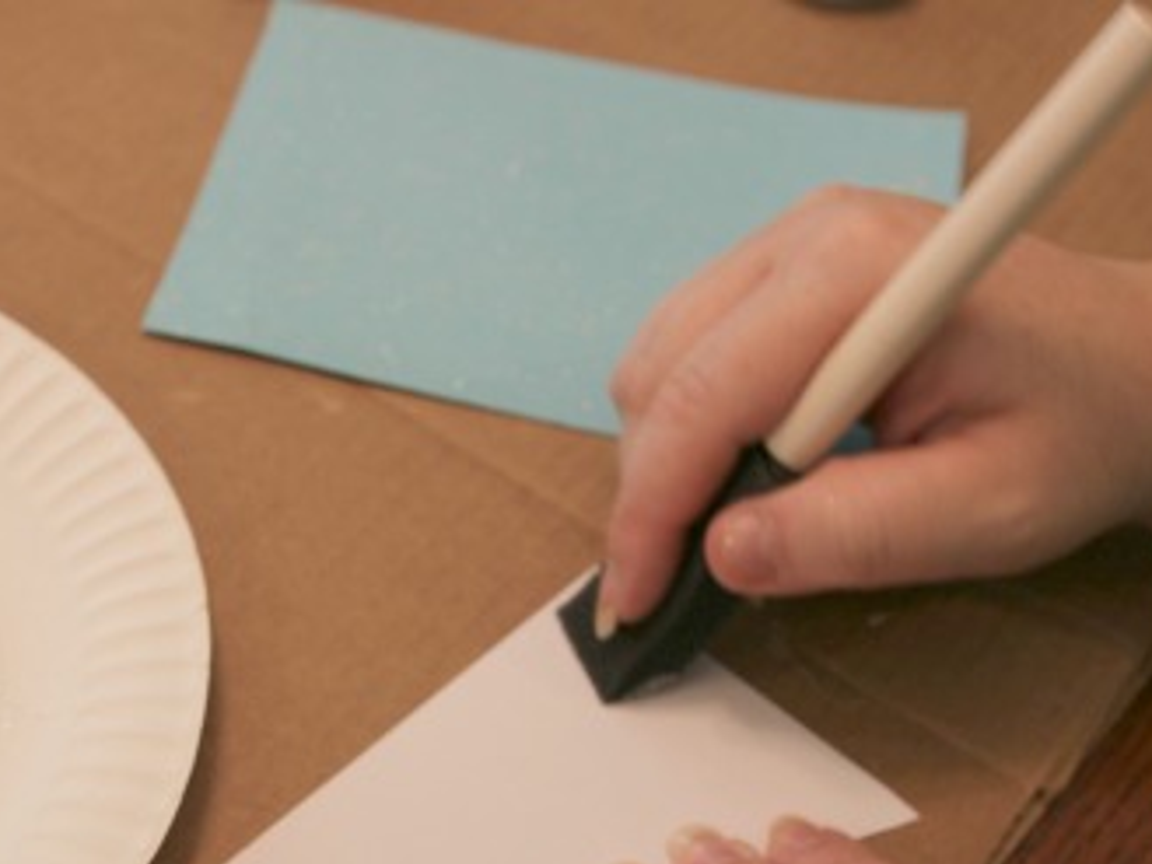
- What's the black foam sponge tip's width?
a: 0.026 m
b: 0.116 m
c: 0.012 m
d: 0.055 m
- a
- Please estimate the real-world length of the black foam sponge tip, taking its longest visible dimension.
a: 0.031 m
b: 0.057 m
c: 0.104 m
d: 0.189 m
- b
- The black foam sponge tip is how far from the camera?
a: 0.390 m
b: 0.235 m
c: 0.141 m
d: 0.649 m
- a
